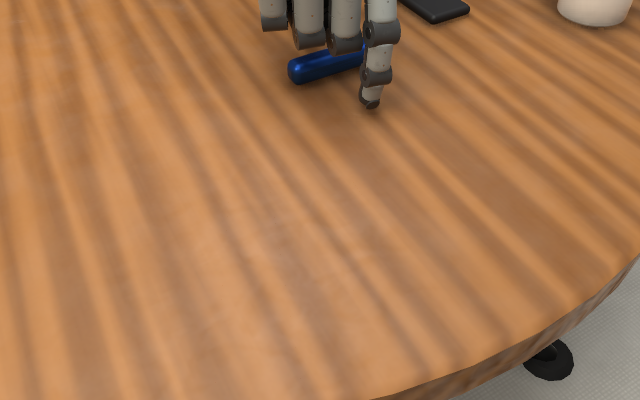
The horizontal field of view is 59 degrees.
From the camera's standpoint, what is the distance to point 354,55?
2.107 feet

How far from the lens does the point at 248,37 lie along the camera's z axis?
2.350 feet

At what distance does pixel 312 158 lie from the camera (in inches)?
21.78

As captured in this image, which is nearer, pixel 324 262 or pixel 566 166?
pixel 324 262

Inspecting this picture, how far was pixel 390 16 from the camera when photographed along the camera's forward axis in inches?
20.58

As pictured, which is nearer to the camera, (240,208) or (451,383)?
(451,383)

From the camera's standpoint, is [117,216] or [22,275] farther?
[117,216]

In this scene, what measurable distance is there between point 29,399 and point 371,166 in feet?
1.111

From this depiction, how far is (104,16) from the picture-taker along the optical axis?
0.761 metres

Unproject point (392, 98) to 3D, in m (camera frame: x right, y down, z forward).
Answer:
(0.080, -0.111, 0.620)

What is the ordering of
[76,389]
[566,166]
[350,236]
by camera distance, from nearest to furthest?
[76,389] → [350,236] → [566,166]

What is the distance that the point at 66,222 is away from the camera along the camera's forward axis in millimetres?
499

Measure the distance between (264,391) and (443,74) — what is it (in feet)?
1.387

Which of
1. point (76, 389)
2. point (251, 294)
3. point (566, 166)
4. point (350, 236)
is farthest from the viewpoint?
point (566, 166)

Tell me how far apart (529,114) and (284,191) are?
0.277 meters

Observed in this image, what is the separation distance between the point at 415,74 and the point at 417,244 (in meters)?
0.256

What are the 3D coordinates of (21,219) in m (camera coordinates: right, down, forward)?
(-0.265, 0.017, 0.502)

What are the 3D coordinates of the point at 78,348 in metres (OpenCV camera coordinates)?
(-0.176, 0.108, 0.412)

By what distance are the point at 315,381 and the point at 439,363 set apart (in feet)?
0.290

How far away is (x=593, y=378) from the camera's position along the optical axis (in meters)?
0.847

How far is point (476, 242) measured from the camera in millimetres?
476

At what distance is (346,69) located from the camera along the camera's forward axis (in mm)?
650

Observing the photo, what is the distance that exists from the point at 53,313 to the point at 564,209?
0.433 meters
